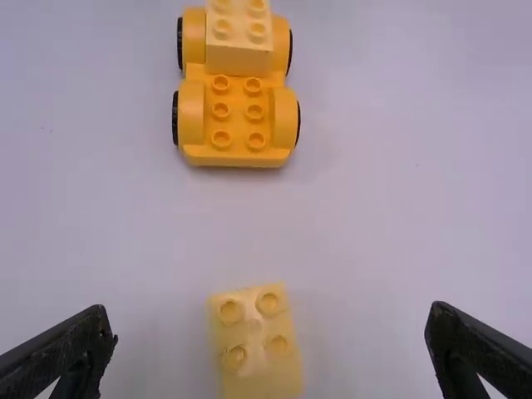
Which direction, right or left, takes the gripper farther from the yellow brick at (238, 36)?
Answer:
right
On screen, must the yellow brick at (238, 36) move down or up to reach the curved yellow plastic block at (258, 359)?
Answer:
down
